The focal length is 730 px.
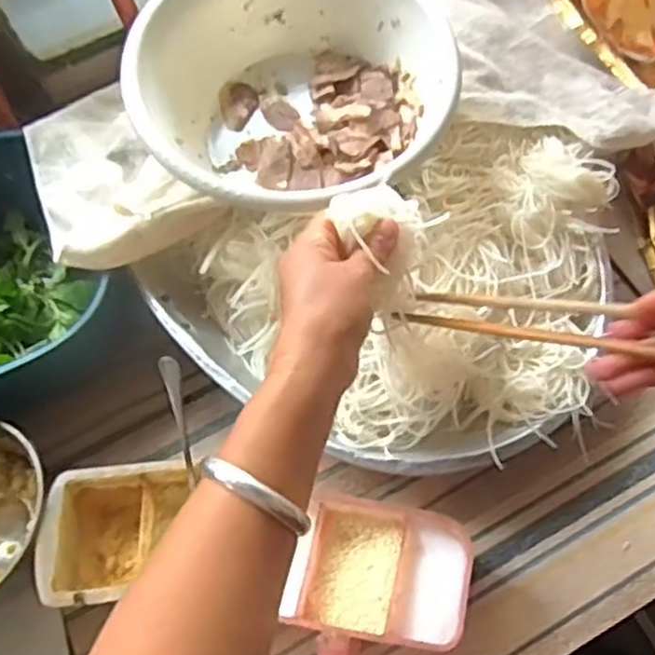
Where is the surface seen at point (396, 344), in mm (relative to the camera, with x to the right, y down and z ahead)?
(51, 12, 512)

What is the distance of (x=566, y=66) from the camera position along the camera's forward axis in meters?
0.69

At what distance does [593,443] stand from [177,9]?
505 mm

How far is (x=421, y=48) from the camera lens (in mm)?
628

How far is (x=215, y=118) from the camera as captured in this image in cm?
68.1

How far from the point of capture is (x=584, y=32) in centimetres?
80.3

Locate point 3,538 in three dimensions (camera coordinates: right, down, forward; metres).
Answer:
(-0.269, 0.179, 0.660)

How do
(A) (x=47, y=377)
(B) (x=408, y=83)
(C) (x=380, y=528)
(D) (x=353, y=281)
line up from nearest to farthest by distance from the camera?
1. (D) (x=353, y=281)
2. (C) (x=380, y=528)
3. (B) (x=408, y=83)
4. (A) (x=47, y=377)

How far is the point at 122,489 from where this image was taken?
641mm

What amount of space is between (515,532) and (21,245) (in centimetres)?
56.3

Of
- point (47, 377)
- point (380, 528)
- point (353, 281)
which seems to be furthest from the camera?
point (47, 377)

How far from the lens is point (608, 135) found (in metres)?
0.65

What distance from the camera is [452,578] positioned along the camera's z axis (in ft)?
1.76

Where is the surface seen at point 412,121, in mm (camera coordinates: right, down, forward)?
(78, -181, 642)

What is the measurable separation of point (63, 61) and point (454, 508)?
1.946 ft

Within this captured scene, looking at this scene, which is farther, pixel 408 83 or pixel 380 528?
pixel 408 83

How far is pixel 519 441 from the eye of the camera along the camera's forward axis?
22.14 inches

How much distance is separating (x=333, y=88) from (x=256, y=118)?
2.92 inches

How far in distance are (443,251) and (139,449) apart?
33.0cm

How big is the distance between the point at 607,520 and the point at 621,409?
0.320 ft

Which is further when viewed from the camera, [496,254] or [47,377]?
[47,377]

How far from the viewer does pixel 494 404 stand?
57.6 centimetres
